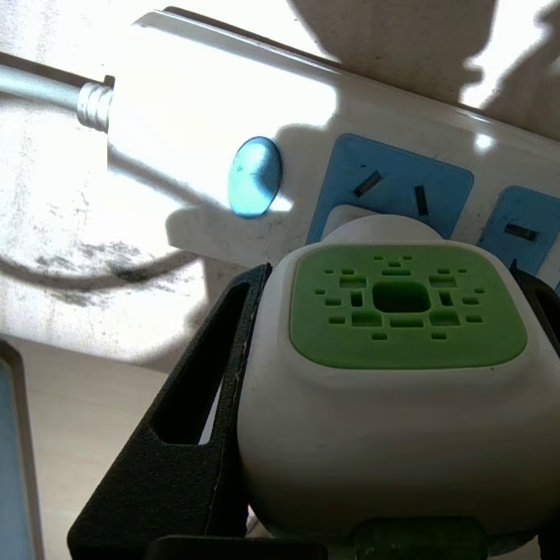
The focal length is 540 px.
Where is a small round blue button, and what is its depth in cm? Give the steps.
Pixel: (252, 166)
Edge pixels: (244, 218), (264, 138)
Size in the image = sqrt((264 - 244)^2 + (218 - 138)^2) = 82 px
Real size ≈ 2.1 cm
Depth = focal length * real size / size in the image = 540 * 2.1 / 82 = 13.8 cm
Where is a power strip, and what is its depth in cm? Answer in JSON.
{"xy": [539, 198], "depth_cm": 12.7}
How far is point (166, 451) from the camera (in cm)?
7.5
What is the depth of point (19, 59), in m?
0.13
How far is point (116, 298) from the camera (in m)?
0.17
